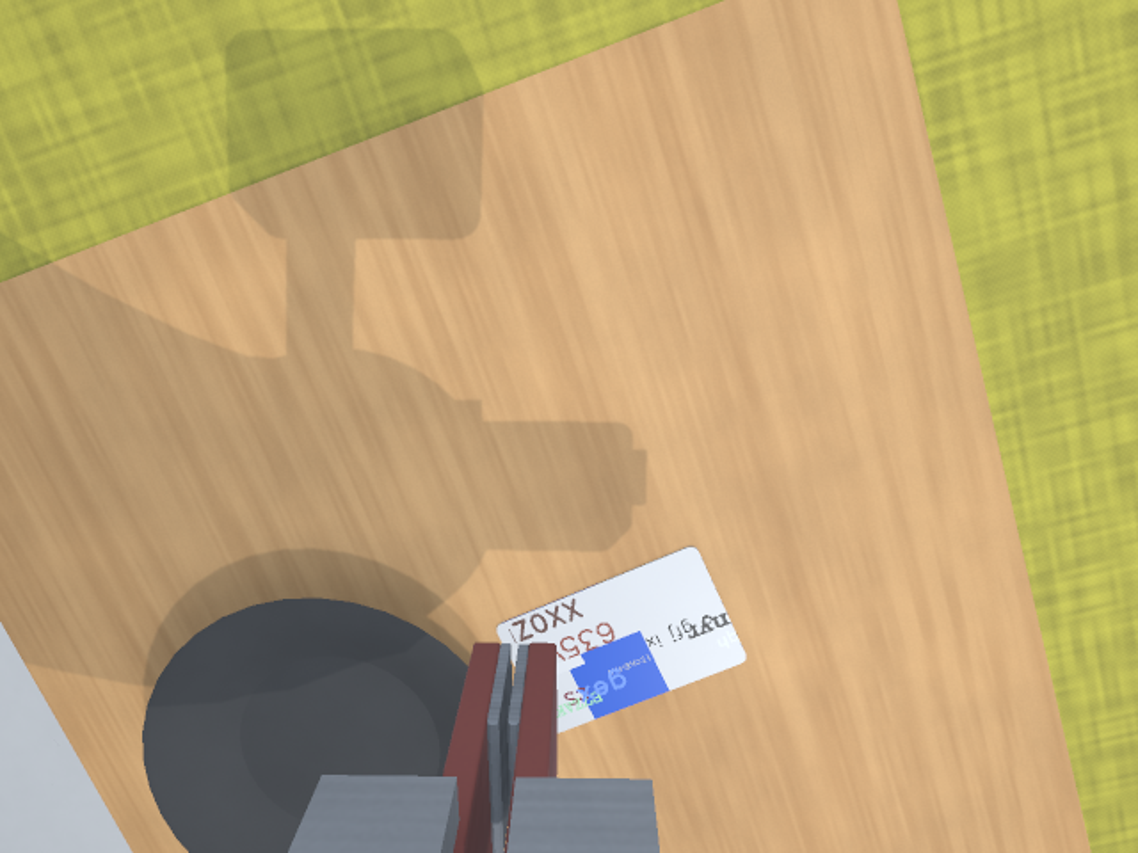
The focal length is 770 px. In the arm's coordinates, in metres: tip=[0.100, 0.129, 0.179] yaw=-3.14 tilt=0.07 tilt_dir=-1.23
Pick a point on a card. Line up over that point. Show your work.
Card: pixel (632, 637)
Spot straight below the gripper: (568, 421)
Offset right in the image ≈ 0.025 m
Offset up in the image ≈ -0.087 m
Image right, in the arm's axes = (cos(yaw), sin(yaw)) = (cos(-3.14), sin(-3.14)) = (-1.000, -0.002)
Image up, in the arm's axes = (-sin(yaw), cos(yaw)) = (0.002, -1.000)
Move = offset right × image right + offset up × image up = 0.025 × (-1.000, -0.002) + (-0.087) × (0.002, -1.000) = (-0.025, 0.087) m
Goal = tip + move = (0.100, 0.129) + (-0.025, 0.087) = (0.075, 0.216) m
Distance to move = √((-0.025)² + 0.087²) = 0.091 m
Already lined up (within 0.02 m)? 0.091 ≥ 0.02, so no
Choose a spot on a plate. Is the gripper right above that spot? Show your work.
Plate: pixel (292, 717)
Spot straight below the gripper: (568, 421)
Offset right in the image ≈ -0.113 m
Offset up in the image ≈ -0.125 m
Image right, in the arm's axes = (cos(yaw), sin(yaw)) = (cos(-3.14), sin(-3.14)) = (-1.000, -0.002)
Image up, in the arm's axes = (-sin(yaw), cos(yaw)) = (0.002, -1.000)
Move = offset right × image right + offset up × image up = -0.113 × (-1.000, -0.002) + (-0.125) × (0.002, -1.000) = (0.113, 0.125) m
Goal = tip + move = (0.100, 0.129) + (0.113, 0.125) = (0.213, 0.254) m
Distance to move = √(0.113² + 0.125²) = 0.169 m
Lined up (within 0.02 m)? 0.169 ≥ 0.02, so no
